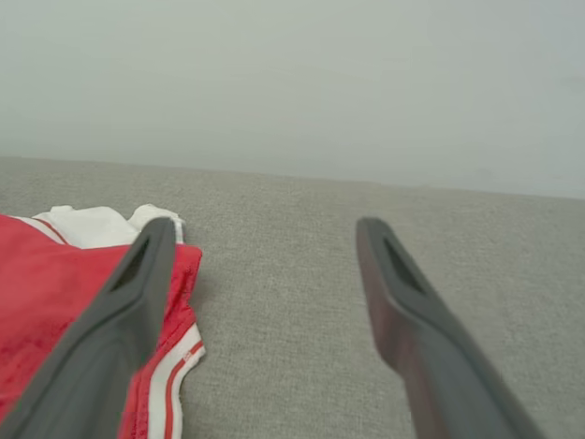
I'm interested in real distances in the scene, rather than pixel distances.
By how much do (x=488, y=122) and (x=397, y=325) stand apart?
21.96 inches

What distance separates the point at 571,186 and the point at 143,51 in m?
0.579

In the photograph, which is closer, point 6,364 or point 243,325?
point 6,364

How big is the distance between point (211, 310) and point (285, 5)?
384 millimetres

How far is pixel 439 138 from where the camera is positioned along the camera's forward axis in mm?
594

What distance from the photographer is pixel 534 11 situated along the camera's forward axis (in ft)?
1.657

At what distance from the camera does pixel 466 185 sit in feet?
2.059

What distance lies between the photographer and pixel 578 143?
58.0cm

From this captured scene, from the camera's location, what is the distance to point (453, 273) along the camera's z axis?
0.343m

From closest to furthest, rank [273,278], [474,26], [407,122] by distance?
[273,278], [474,26], [407,122]

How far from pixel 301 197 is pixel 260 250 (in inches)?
3.86

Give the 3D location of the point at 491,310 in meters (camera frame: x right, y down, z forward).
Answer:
(0.131, 0.060, 0.315)

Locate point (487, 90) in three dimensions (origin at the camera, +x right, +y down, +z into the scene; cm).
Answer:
(23.0, -15.4, 55.5)

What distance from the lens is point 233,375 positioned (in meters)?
0.262

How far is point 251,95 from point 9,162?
29.8 centimetres

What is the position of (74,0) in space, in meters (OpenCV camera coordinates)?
(-0.274, -0.275, 0.543)

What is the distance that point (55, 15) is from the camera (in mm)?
555

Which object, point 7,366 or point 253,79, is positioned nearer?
point 7,366

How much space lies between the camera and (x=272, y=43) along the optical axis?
548 millimetres

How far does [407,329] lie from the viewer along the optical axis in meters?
0.081

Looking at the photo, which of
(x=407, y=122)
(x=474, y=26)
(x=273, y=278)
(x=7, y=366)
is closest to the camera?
(x=7, y=366)

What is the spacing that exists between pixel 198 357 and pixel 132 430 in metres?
0.078

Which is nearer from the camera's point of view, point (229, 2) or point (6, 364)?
point (6, 364)
